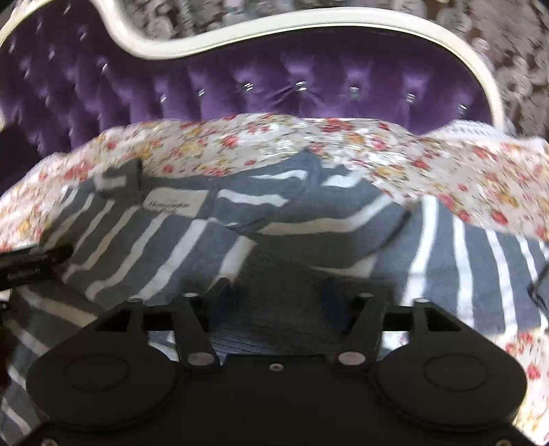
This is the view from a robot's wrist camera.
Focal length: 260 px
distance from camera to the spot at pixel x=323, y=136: 32 cm.
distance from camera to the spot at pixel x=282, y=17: 32 cm.
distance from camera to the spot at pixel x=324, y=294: 13 cm.
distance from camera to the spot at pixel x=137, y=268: 16 cm.
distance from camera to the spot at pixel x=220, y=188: 23 cm.
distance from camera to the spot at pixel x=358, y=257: 16 cm.
